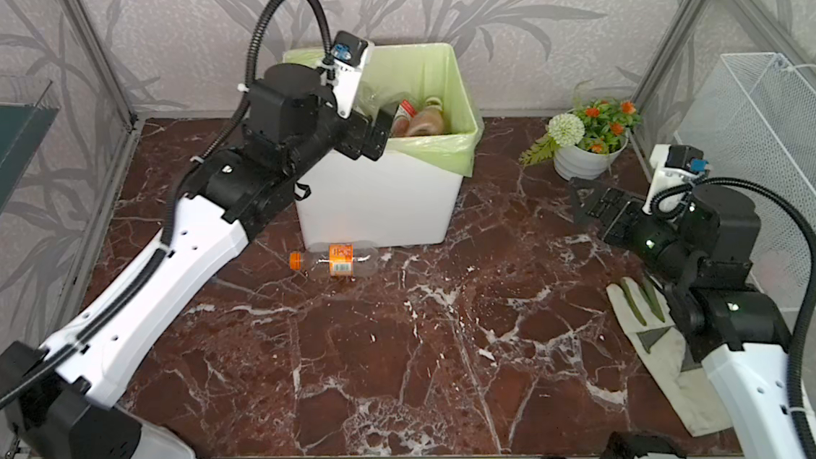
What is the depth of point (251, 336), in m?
0.911
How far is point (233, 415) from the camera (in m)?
0.824
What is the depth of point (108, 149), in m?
1.220
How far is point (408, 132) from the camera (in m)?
0.845
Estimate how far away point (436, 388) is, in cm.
85.2
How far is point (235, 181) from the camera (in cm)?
50.7
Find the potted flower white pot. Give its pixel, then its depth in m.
(569, 139), 1.002 m
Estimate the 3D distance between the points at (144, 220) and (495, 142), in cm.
76.5
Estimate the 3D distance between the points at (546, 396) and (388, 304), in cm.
29.1
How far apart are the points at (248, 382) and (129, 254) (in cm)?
35.2
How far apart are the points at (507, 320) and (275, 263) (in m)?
0.428
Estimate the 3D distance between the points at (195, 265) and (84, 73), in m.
0.813
